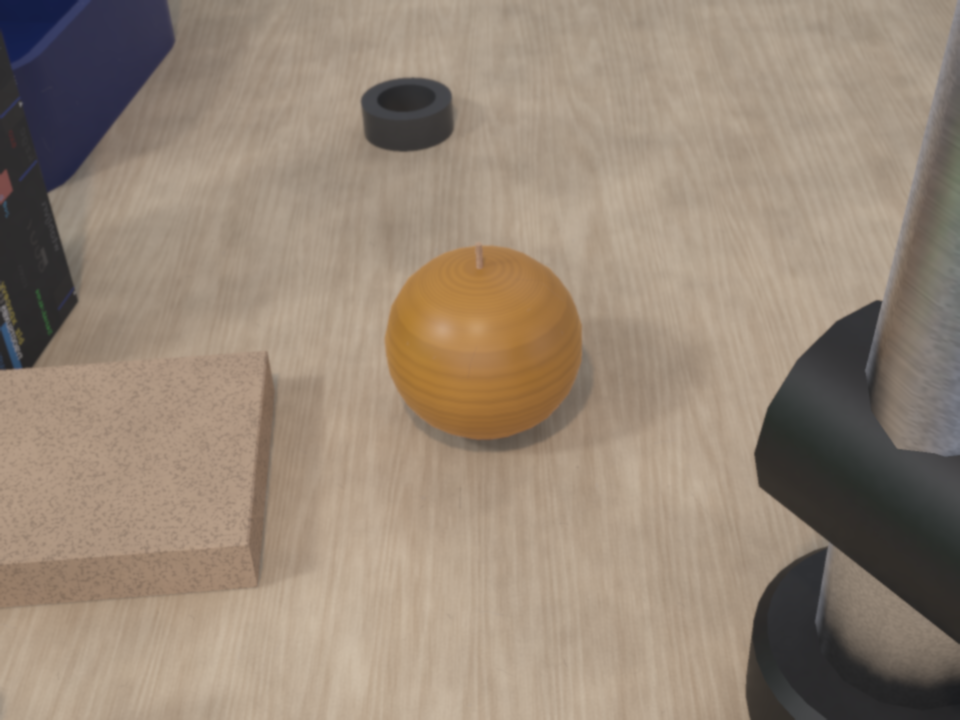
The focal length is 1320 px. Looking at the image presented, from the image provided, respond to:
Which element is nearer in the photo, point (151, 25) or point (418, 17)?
point (151, 25)

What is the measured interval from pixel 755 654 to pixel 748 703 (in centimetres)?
2.4

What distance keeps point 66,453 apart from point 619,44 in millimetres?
448

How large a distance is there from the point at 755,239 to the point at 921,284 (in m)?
0.324

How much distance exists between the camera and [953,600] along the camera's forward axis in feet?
1.036

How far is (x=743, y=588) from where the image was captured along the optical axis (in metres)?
0.456

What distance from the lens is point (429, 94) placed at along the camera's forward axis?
724mm

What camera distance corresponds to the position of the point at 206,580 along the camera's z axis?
46.2 cm

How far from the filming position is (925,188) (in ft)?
0.980

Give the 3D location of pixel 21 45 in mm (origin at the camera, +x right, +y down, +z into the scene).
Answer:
(-287, -197, 827)

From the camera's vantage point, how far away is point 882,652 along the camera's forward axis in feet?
1.195

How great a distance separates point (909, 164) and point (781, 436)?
0.370m

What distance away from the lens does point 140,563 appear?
45.4 cm

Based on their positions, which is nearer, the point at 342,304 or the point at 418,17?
the point at 342,304

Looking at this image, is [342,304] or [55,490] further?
[342,304]

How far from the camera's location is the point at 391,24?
835 millimetres

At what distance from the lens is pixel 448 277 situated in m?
0.490

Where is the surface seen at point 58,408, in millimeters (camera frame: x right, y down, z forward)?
(-164, 19, 513)

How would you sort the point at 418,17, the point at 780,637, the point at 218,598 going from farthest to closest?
the point at 418,17 → the point at 218,598 → the point at 780,637

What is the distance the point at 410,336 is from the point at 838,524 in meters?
0.194

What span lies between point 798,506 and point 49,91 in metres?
0.471

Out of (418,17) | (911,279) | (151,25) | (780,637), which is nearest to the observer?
(911,279)

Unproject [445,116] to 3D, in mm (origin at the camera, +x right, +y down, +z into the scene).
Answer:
(-18, -130, 706)
